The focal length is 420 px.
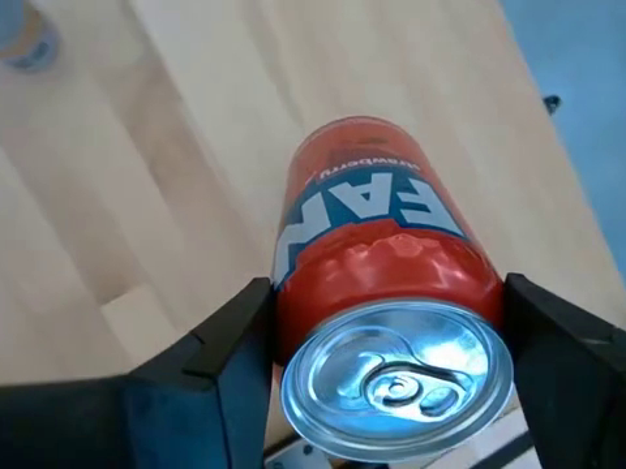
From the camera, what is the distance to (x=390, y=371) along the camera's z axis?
0.09 metres

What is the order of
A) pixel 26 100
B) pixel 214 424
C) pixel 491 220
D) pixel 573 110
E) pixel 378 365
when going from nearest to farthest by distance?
pixel 214 424, pixel 378 365, pixel 491 220, pixel 26 100, pixel 573 110

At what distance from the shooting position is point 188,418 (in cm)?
5.8

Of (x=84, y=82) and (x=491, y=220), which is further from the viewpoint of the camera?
(x=84, y=82)

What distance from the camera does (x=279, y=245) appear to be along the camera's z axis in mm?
111

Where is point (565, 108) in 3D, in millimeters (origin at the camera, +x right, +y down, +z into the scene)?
(808, -403, 1290)

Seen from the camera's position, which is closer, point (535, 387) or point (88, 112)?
point (535, 387)

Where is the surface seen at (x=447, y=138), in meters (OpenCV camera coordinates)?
(0.082, -0.058, 0.250)

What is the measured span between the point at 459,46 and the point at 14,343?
414 millimetres

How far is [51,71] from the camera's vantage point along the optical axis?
365mm

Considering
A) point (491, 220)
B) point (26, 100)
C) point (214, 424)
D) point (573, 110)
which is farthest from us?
point (573, 110)

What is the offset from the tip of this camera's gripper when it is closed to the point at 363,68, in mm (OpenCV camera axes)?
(11, -114, 135)

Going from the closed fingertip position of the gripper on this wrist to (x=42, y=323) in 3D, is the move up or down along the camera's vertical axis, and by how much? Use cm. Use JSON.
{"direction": "down", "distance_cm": 5.8}

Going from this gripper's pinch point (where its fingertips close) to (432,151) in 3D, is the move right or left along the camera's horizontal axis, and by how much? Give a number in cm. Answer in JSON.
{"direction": "right", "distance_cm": 5.3}

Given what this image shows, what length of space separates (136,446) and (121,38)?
40.0cm

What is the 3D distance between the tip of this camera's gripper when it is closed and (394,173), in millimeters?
35

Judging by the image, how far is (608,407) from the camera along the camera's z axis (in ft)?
0.21

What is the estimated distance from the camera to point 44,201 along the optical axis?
37.0 centimetres

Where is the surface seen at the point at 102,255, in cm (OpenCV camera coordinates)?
(-17.9, 1.8, 37.7)

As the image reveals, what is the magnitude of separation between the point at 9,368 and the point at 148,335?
11.3 centimetres

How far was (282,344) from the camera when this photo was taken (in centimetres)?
9.4

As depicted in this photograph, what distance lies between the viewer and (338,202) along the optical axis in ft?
0.34

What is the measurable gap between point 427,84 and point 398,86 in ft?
0.06

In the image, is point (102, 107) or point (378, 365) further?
point (102, 107)

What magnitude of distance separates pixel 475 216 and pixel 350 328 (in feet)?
0.64

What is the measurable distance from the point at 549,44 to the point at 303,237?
59.65 inches

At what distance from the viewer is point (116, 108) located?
372 millimetres
